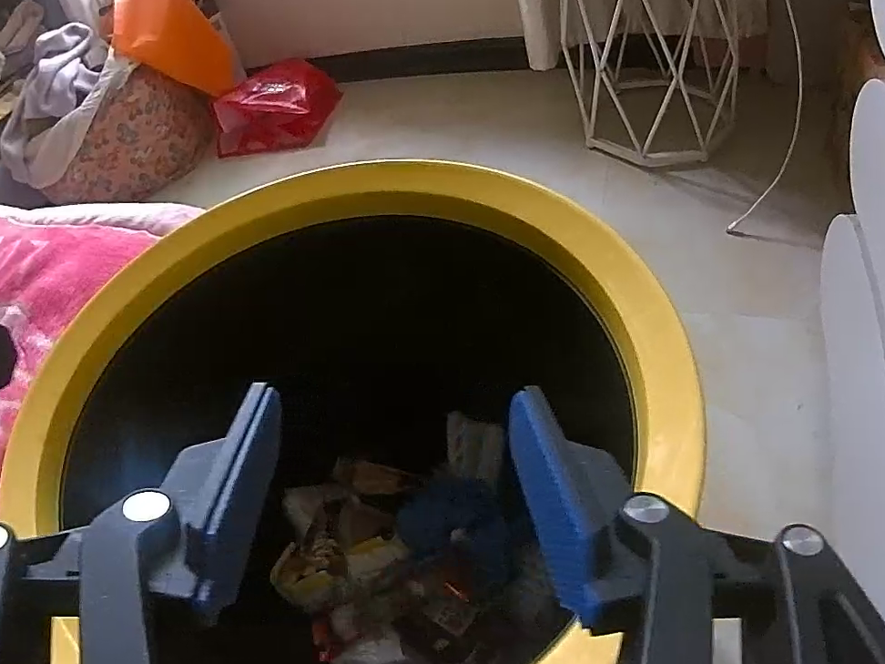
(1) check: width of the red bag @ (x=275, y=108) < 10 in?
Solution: no
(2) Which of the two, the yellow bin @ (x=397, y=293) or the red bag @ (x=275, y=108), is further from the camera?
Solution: the red bag
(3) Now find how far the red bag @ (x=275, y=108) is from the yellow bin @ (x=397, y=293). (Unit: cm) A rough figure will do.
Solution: 126 cm
